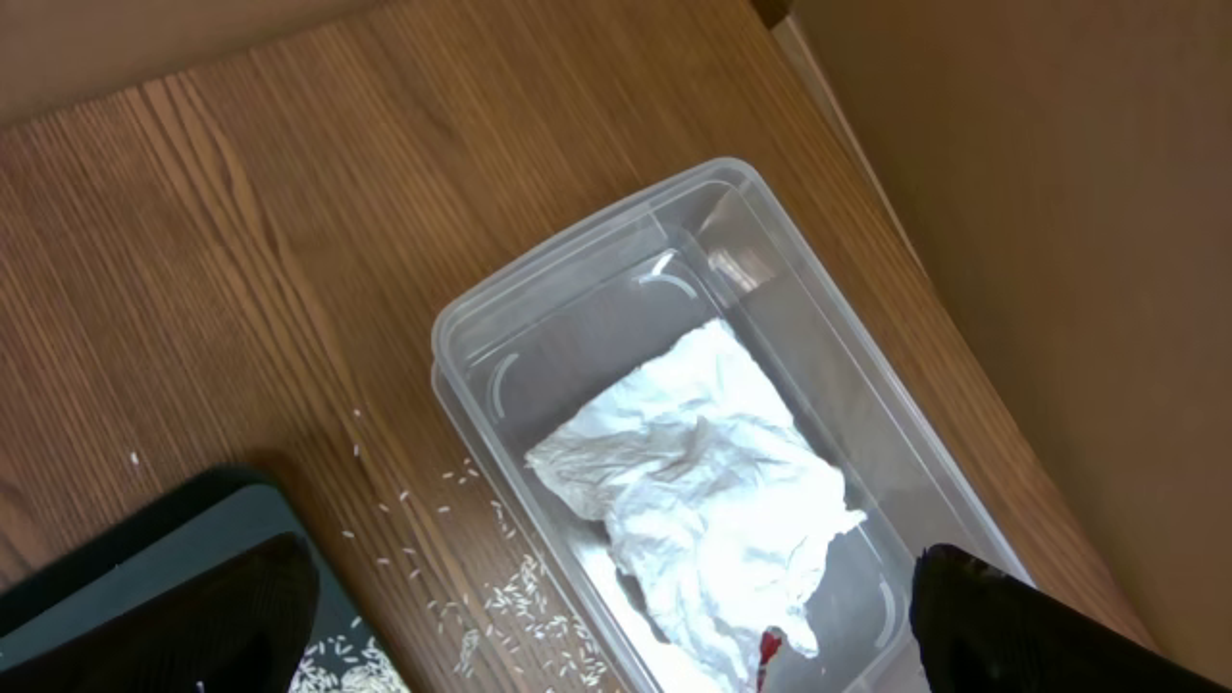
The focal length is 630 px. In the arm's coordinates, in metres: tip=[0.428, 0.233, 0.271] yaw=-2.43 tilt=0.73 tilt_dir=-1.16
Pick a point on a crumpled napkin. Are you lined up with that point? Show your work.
Crumpled napkin: pixel (703, 484)
Going straight down, the gripper lands at: (494, 515)
Gap right in the image ≈ 0.105 m
Gap up in the image ≈ 0.018 m
Image right, in the arm's axes = (cos(yaw), sin(yaw)) = (cos(-2.43), sin(-2.43)) = (-0.757, -0.653)
Image up, in the arm's axes = (-sin(yaw), cos(yaw)) = (0.653, -0.757)
Move = gap right × image right + gap up × image up = 0.105 × (-0.757, -0.653) + 0.018 × (0.653, -0.757) = (-0.068, -0.082) m
Target = tip + move = (0.428, 0.233) + (-0.068, -0.082) = (0.360, 0.151) m
Length of the move = √((-0.068)² + (-0.082)²) = 0.107 m
Lined up (within 0.02 m)? 0.107 ≥ 0.02, so no
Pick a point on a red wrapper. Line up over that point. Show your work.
Red wrapper: pixel (770, 651)
Going straight down, the gripper lands at: (494, 515)
Gap right in the image ≈ 0.149 m
Gap up in the image ≈ -0.071 m
Image right, in the arm's axes = (cos(yaw), sin(yaw)) = (cos(-2.43), sin(-2.43)) = (-0.757, -0.653)
Image up, in the arm's axes = (-sin(yaw), cos(yaw)) = (0.653, -0.757)
Move = gap right × image right + gap up × image up = 0.149 × (-0.757, -0.653) + (-0.071) × (0.653, -0.757) = (-0.159, -0.044) m
Target = tip + move = (0.428, 0.233) + (-0.159, -0.044) = (0.269, 0.189) m
Length of the move = √((-0.159)² + (-0.044)²) = 0.165 m
Lined up before the move (within 0.02 m)? 0.165 ≥ 0.02, so no
